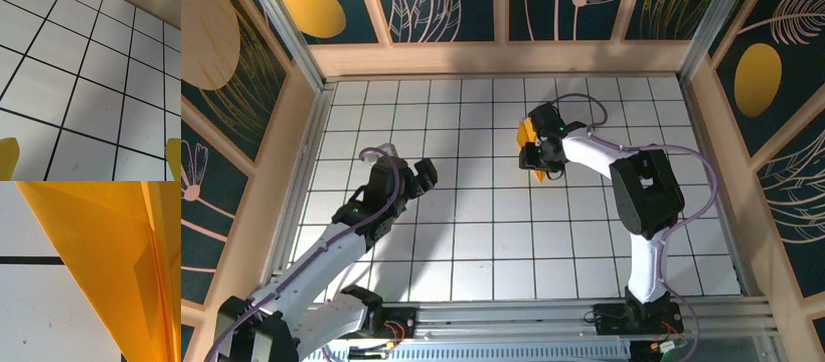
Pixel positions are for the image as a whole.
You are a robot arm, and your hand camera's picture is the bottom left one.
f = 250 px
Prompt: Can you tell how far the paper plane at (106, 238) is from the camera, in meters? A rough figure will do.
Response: About 0.10 m.

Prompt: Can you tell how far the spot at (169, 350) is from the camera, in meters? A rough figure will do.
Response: About 0.10 m.

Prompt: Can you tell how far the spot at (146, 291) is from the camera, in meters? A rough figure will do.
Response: About 0.10 m.

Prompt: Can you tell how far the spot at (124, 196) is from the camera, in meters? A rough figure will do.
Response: About 0.10 m.

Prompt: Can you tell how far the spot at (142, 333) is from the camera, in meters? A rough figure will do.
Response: About 0.10 m.

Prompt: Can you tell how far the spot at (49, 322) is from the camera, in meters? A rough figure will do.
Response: About 0.13 m.

